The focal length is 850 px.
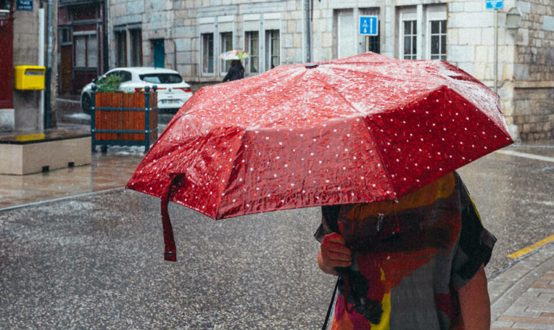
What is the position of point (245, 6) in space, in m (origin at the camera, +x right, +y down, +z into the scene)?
(-0.99, -4.94, 26.65)

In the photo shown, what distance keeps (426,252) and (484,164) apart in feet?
41.0

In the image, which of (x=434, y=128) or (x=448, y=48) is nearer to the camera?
(x=434, y=128)

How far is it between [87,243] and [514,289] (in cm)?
372

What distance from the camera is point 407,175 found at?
6.66 feet

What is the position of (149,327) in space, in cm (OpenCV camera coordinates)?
(-75, 96, 507)

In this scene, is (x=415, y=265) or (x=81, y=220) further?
(x=81, y=220)

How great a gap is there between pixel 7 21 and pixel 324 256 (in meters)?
19.2

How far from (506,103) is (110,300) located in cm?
1618

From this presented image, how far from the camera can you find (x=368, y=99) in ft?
7.19

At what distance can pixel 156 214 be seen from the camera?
917 cm

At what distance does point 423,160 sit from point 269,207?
40cm

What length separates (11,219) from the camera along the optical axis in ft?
28.6

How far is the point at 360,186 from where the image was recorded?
77.7 inches

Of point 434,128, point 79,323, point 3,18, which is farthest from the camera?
point 3,18

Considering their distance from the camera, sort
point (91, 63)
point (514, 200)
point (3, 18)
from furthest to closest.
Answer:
point (91, 63) → point (3, 18) → point (514, 200)

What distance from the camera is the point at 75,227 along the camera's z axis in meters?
8.31

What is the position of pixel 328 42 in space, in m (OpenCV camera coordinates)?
(1.47, -3.47, 24.17)

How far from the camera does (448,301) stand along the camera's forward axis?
2274mm

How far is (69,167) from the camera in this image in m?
13.3

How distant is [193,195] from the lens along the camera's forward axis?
2.12 meters

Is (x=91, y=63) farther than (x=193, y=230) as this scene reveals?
Yes

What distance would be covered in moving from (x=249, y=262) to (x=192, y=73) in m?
21.9
